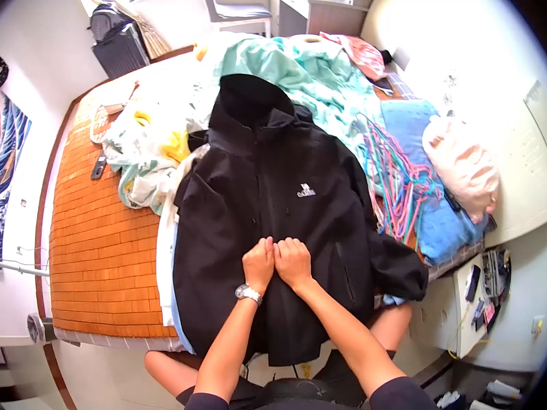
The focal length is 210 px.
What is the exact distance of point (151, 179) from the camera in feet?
1.900

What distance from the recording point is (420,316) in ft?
2.563

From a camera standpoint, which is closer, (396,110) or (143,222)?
(143,222)

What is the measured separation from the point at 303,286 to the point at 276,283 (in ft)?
0.243

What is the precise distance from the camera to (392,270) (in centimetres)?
49.5

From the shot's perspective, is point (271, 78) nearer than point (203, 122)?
No

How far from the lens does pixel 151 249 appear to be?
0.581 m

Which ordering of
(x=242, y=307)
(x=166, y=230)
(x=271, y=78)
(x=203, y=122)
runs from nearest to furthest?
(x=242, y=307), (x=166, y=230), (x=203, y=122), (x=271, y=78)

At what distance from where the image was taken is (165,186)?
23.06 inches

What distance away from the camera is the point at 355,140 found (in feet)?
2.248

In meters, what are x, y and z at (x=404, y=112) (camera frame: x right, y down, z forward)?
(0.575, -0.398, 0.719)

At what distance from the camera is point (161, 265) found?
537 mm

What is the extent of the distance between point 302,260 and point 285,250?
0.049 m

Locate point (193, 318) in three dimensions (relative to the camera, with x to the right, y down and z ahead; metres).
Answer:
(-0.204, 0.297, 0.463)

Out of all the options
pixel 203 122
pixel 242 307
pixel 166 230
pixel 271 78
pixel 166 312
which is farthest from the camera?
pixel 271 78

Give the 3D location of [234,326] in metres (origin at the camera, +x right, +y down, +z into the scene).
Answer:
(-0.075, 0.246, 0.371)

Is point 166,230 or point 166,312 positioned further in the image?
point 166,230

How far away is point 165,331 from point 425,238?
887mm

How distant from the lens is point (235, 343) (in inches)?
13.51

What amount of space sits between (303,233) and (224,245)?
216 mm

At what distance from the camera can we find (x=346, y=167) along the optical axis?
57.3cm

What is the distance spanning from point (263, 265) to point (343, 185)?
0.309 meters

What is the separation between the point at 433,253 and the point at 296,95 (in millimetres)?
787
